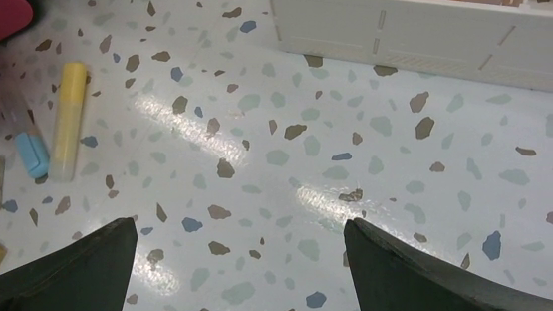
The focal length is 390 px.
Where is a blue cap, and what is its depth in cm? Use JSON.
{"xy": [31, 149], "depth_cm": 37.5}
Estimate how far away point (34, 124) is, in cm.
39.9
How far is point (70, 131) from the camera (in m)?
0.37
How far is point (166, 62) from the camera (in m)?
0.38
